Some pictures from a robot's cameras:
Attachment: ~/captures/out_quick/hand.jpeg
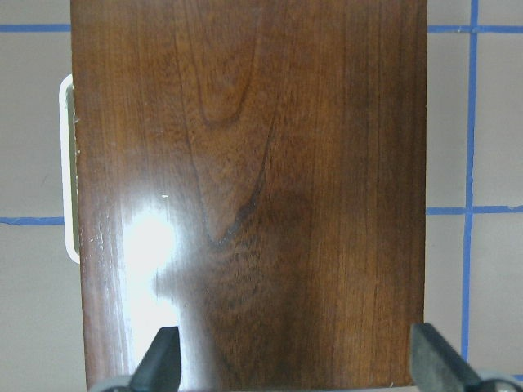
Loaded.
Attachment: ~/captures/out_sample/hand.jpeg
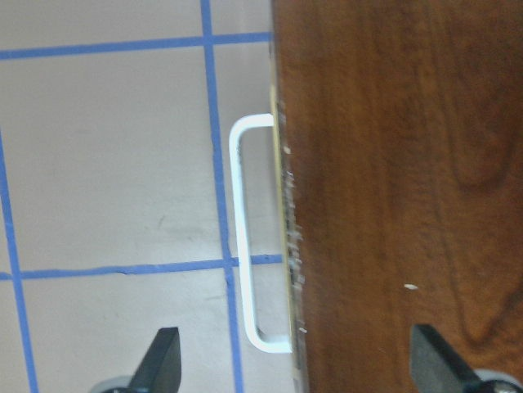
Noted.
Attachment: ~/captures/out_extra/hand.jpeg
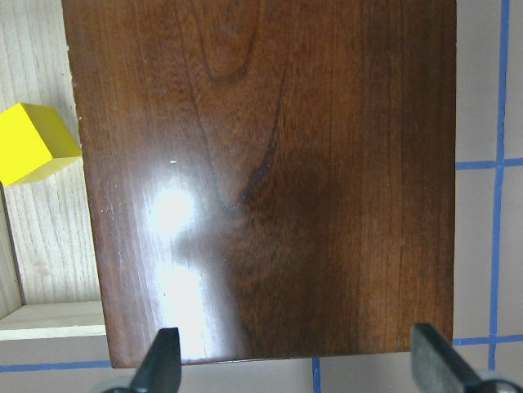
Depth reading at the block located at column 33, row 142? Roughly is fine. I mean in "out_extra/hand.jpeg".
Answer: 30 cm.
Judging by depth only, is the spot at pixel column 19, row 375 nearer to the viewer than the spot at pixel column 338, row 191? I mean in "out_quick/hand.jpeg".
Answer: No.
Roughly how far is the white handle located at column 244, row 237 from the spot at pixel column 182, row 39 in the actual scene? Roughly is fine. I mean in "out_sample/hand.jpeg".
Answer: 22 cm.
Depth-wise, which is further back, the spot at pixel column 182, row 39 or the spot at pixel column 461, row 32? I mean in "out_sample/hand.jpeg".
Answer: The spot at pixel column 182, row 39.
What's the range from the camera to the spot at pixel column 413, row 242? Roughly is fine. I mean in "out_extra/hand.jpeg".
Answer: 27 cm.
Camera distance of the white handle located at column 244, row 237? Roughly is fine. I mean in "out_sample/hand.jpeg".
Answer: 42 cm.
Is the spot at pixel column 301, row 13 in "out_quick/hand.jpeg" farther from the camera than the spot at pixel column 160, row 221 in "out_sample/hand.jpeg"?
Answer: No.
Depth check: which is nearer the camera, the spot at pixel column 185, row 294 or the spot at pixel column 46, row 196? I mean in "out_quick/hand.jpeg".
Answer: The spot at pixel column 185, row 294.
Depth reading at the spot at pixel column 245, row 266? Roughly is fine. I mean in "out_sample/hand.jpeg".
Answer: 42 cm.
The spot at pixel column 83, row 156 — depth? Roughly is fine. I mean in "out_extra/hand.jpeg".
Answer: 26 cm.
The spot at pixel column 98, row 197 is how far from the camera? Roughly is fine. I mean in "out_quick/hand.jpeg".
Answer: 28 cm.
